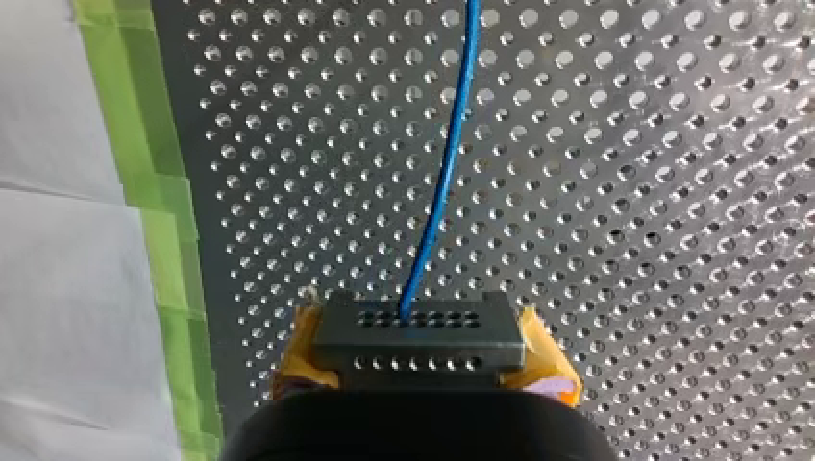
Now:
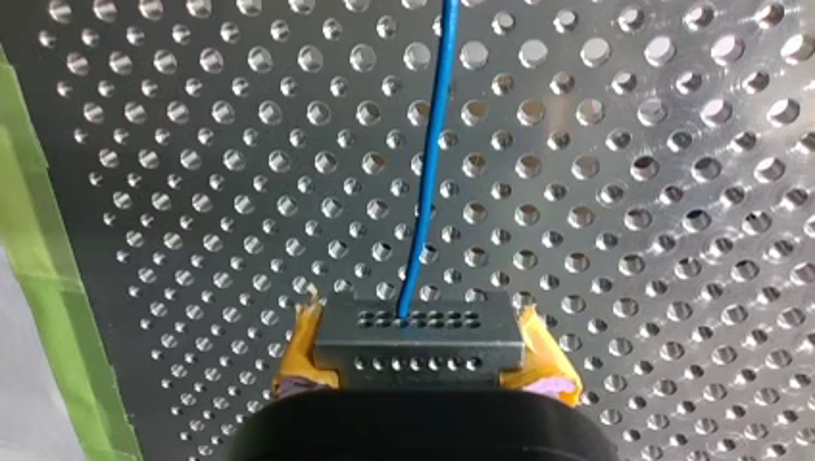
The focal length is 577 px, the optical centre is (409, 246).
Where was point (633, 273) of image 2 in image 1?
[568, 323]
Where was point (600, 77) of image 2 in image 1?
[549, 215]
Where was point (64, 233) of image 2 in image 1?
[199, 281]
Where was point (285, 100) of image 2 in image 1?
[362, 212]
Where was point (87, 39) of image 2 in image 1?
[241, 169]
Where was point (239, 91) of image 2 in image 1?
[334, 205]
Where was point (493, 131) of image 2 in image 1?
[487, 238]
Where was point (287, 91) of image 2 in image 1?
[364, 207]
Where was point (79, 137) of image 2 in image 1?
[223, 223]
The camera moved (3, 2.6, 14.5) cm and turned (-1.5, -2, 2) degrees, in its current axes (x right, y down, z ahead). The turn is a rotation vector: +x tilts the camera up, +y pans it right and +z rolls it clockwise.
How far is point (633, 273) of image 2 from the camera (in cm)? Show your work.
Same point in image 1: (568, 323)
Lens distortion: small
With the camera's turn undone = (568, 323) rotated by (1.5, 2, -2) degrees = (592, 302)
Parallax in x = 592 - 633 = -41 px
Pixels from centre = 592 - 409 = 183 px
Depth = (focal length * move right - pixels from centre * move ahead) / parallax = (577 * 3 - 183 * 14.5) / (-41) = (1731 - 2653.5) / (-41) = -922.5 / (-41) = 22.5 cm
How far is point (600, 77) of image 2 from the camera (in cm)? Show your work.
Same point in image 1: (549, 215)
Lens distortion: small
With the camera's turn undone = (549, 215) rotated by (1.5, 2, -2) degrees = (569, 194)
Parallax in y = 194 - 77 = 117 px
Pixels from centre = 194 - 246 = -52 px
Depth = (focal length * move down - pixels from centre * move ahead) / parallax = (577 * 2.6 - (-52) * 14.5) / 117 = (1500.2 - (-754)) / 117 = 2254.2 / 117 = 19.3 cm
